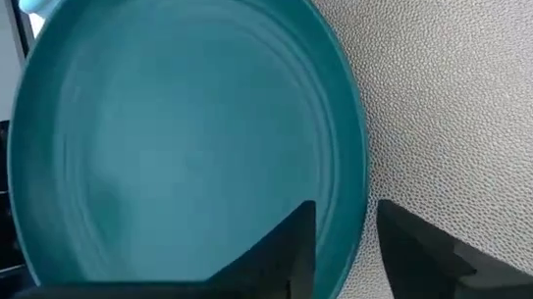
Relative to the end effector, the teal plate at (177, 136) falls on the left.
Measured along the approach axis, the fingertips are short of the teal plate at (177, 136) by 0.049 m.
